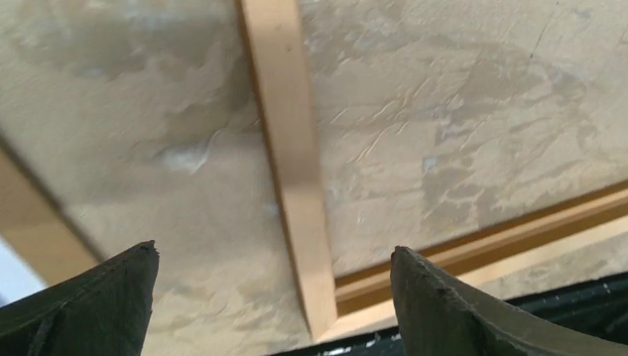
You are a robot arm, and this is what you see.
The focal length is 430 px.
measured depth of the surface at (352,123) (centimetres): 17.4
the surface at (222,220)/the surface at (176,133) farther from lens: surface at (222,220)
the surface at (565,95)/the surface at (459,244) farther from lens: surface at (459,244)
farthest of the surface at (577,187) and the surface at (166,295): surface at (577,187)
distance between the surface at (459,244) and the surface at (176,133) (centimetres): 17.0
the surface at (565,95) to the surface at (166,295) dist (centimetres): 21.0
